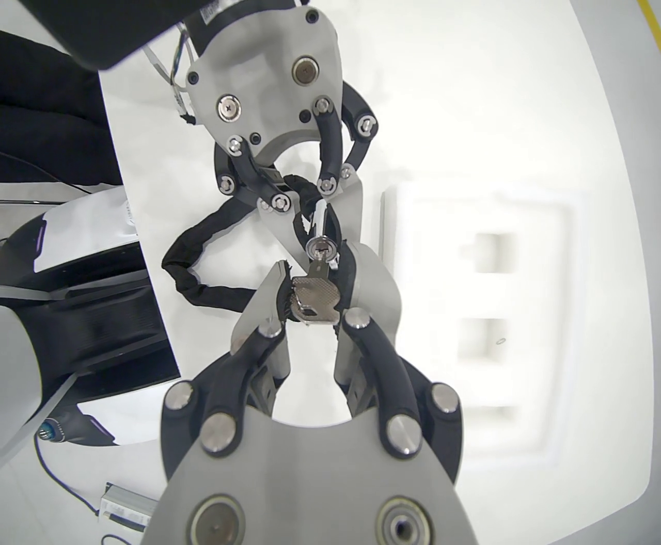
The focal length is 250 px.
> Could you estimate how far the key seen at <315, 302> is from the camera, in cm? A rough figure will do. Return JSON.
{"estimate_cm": 11}
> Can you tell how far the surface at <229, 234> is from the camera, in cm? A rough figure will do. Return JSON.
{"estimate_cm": 28}
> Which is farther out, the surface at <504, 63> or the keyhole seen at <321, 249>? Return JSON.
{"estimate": "surface at <504, 63>"}
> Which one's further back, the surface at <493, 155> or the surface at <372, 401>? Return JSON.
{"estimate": "surface at <493, 155>"}
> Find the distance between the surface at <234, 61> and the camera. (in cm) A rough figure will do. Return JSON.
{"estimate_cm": 10}
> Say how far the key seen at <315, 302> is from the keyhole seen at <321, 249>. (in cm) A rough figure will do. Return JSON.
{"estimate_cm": 4}
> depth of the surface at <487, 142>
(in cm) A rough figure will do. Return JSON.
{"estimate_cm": 27}
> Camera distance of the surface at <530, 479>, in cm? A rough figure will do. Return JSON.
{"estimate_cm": 28}
